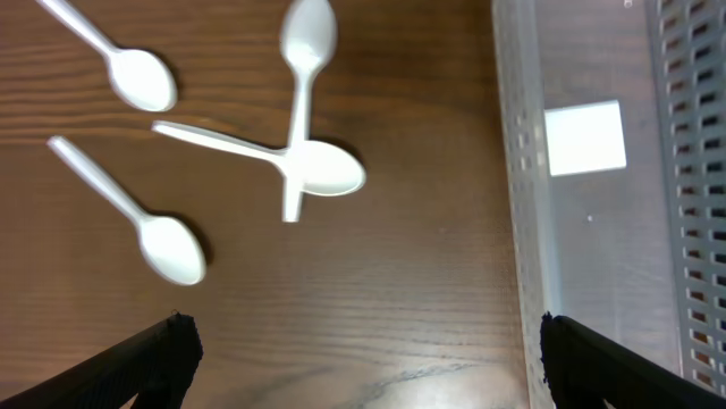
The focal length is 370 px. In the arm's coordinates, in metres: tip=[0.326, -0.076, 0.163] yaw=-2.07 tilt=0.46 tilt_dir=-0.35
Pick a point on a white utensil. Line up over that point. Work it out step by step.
White utensil: pixel (172, 253)
Spot straight below the gripper: (381, 251)
Offset right in the image ≈ -0.155 m
Offset up in the image ≈ -0.004 m
Image right, in the arm's axes = (cos(yaw), sin(yaw)) = (cos(-2.07), sin(-2.07)) = (-0.479, -0.878)
Image up, in the arm's axes = (-sin(yaw), cos(yaw)) = (0.878, -0.479)
Move = offset right * image right + offset up * image up = -0.155 * (-0.479, -0.878) + (-0.004) * (0.878, -0.479) = (0.071, 0.138) m
New position = tip + move = (0.326, -0.076) + (0.071, 0.138) = (0.397, 0.062) m
Length of the move = sqrt(0.071^2 + 0.138^2) = 0.155 m
Lined up already (within 0.02 m)? 0.155 >= 0.02, so no
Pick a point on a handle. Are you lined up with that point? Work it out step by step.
Handle: pixel (79, 163)
Spot straight below the gripper: (381, 251)
Offset right in the image ≈ -0.238 m
Offset up in the image ≈ 0.065 m
Image right, in the arm's axes = (cos(yaw), sin(yaw)) = (cos(-2.07), sin(-2.07)) = (-0.479, -0.878)
Image up, in the arm's axes = (-sin(yaw), cos(yaw)) = (0.878, -0.479)
Move = offset right * image right + offset up * image up = -0.238 * (-0.479, -0.878) + 0.065 * (0.878, -0.479) = (0.171, 0.178) m
New position = tip + move = (0.326, -0.076) + (0.171, 0.178) = (0.497, 0.102) m
Length of the move = sqrt(0.171^2 + 0.178^2) = 0.247 m
Lined up (within 0.02 m)? 0.247 >= 0.02, so no
